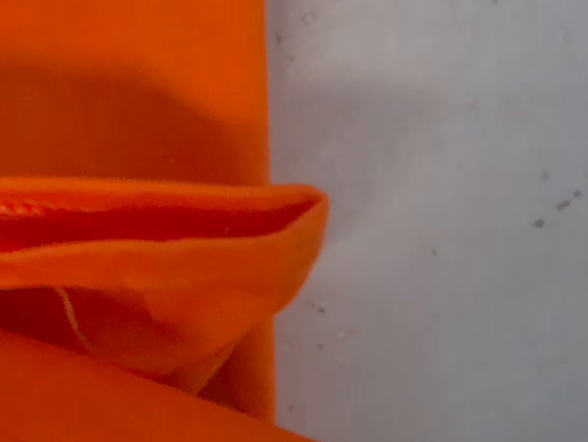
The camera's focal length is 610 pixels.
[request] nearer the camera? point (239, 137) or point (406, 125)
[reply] point (239, 137)
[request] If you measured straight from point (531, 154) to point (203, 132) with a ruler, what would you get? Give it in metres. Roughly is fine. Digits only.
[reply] 0.07
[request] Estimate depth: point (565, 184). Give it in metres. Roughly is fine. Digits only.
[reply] 0.15
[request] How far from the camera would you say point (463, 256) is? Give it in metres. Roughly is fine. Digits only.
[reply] 0.14
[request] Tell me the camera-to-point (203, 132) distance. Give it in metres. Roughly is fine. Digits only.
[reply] 0.13
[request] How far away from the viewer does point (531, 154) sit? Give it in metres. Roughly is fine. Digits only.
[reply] 0.15
